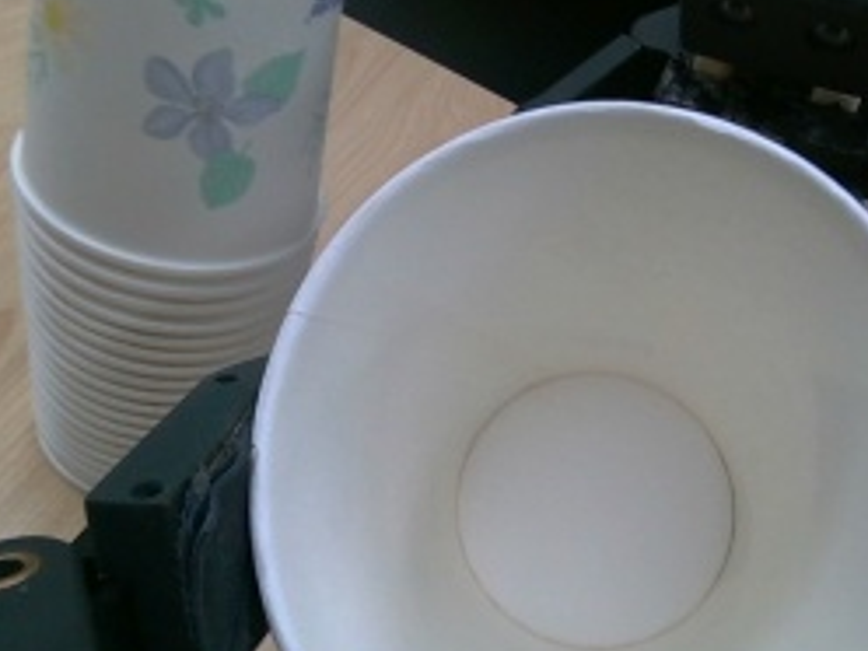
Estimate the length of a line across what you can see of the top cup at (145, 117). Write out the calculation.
Physical size ≈ 5.9 cm
Endpoints: (29, 117), (323, 117)
Size in pixels = 323 - 29 = 294 px
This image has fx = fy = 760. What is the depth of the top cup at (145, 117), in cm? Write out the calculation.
Distance from the camera = focal length * physical size / size in pixels = 760 * 5.9 / 294 = 15.3 cm
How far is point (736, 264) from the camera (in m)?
0.09
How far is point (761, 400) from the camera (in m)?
0.10
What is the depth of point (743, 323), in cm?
9.1
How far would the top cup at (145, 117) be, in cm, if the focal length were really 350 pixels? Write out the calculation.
Distance from the camera = focal length * physical size / size in pixels = 350 * 5.9 / 294 = 7.0 cm
